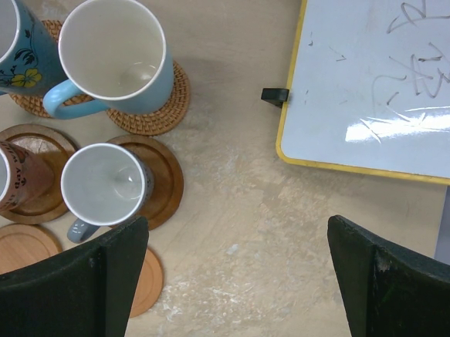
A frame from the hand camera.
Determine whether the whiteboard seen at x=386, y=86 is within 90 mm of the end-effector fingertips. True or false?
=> False.
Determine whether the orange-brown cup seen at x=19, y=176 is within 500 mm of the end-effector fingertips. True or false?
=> True.
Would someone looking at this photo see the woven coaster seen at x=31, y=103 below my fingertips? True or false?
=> False.
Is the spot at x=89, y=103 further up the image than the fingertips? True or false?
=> True.
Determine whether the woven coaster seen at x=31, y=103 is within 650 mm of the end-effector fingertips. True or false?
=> True.
